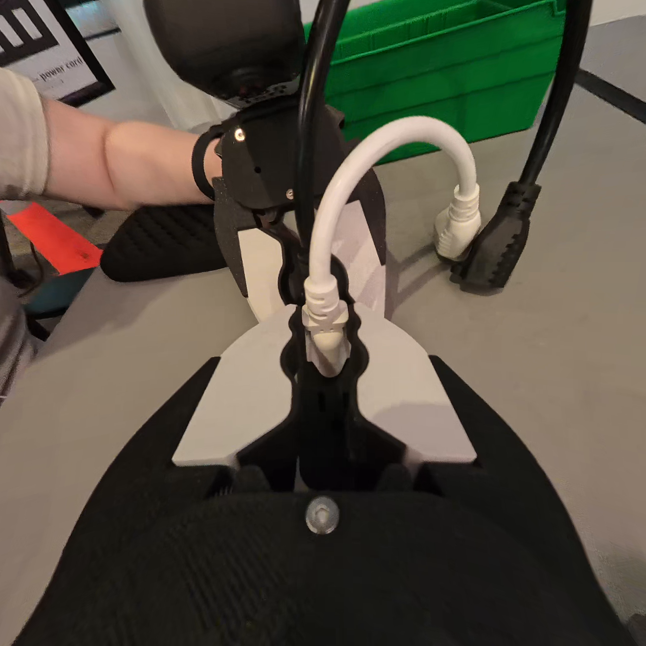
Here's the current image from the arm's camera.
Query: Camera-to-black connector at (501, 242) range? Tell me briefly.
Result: I'd say 17.2 cm.
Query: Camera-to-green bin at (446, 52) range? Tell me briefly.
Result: I'd say 23.6 cm.
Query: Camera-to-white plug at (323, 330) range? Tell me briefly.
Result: I'd say 13.4 cm.
